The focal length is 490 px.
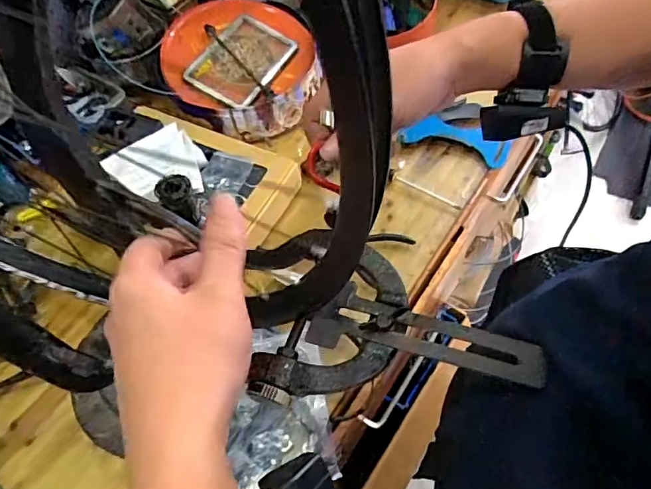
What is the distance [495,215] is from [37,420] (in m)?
1.050

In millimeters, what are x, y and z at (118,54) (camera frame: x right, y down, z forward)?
(-371, -344, 958)

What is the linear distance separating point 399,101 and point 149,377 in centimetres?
25.7

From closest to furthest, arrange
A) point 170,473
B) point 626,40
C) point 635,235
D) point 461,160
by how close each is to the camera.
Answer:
point 170,473, point 626,40, point 461,160, point 635,235

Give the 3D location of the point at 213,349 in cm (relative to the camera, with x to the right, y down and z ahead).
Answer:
(-5.0, 4.9, 23.1)

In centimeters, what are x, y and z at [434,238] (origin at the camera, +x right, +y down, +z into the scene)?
(17.7, -0.9, 77.6)

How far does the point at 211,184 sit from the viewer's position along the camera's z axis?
0.784 m

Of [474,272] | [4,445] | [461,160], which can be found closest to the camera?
[4,445]

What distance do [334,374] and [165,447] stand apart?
12.4cm

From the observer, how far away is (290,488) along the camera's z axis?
236 millimetres

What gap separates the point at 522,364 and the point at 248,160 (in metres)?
0.612

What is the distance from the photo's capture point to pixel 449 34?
14.34 inches

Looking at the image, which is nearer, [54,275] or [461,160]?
[54,275]

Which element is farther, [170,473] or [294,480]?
[294,480]

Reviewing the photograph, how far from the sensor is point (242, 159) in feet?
2.668

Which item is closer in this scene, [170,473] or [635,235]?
[170,473]

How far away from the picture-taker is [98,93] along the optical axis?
3.248ft

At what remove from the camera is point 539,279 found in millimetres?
431

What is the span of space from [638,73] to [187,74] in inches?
29.05

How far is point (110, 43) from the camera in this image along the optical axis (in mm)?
940

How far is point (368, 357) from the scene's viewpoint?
1.025ft

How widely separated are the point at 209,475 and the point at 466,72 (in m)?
0.326

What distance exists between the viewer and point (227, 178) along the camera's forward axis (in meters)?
0.792
